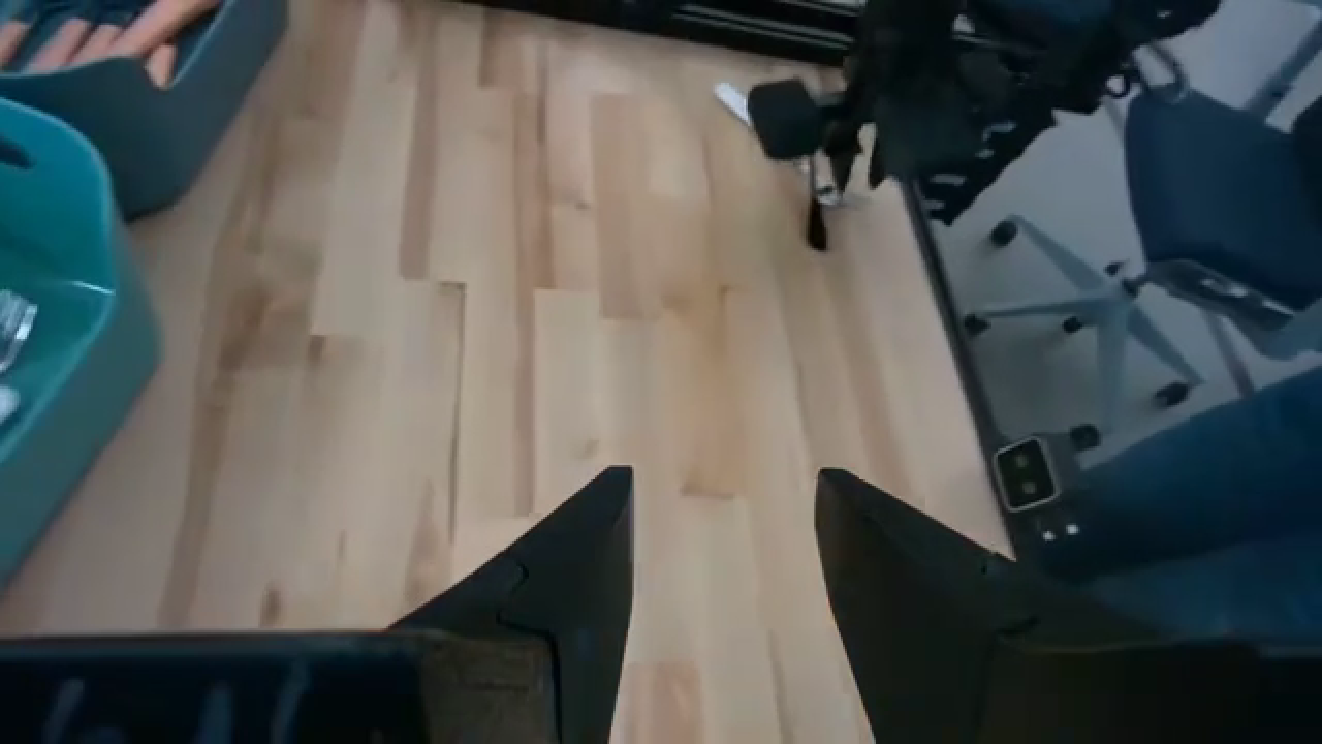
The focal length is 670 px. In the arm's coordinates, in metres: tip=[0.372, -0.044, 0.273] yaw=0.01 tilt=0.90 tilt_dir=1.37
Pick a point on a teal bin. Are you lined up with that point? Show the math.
Teal bin: at (85, 362)
Where the gripper would land if lowered straight down: (552, 678)
Error right in the picture ≈ -0.219 m
Error up in the picture ≈ 0.111 m
Picture right, in the arm's axes = (cos(yaw), sin(yaw)) = (cos(0.01), sin(0.01)) = (1.000, 0.010)
Picture up, in the arm's axes = (-sin(yaw), cos(yaw)) = (-0.010, 1.000)
Move = error right × picture right + error up × picture up = -0.219 × (1.000, 0.010) + 0.111 × (-0.010, 1.000) = (-0.220, 0.109) m
Target = tip + move = (0.372, -0.044) + (-0.220, 0.109) = (0.152, 0.065) m
Length of the move = √((-0.220)² + 0.109²) = 0.246 m
Lined up (within 0.02 m)? 0.246 ≥ 0.02, so no
